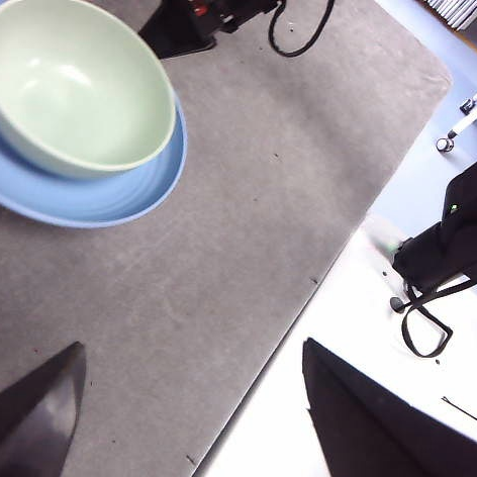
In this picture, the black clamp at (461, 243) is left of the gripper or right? right
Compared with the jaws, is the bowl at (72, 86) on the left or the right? left
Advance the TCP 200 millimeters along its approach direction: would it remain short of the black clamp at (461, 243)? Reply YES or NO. YES
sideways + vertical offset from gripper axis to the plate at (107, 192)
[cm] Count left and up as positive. +8.0, -3.1
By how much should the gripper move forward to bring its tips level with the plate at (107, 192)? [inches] 11.7
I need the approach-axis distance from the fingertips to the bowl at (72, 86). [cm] 36.2
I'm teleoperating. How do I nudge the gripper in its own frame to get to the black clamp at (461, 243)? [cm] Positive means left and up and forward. -25.9, -8.7, +31.9
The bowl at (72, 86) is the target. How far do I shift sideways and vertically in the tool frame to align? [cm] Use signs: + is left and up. +11.9, +5.7
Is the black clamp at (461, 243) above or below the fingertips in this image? above
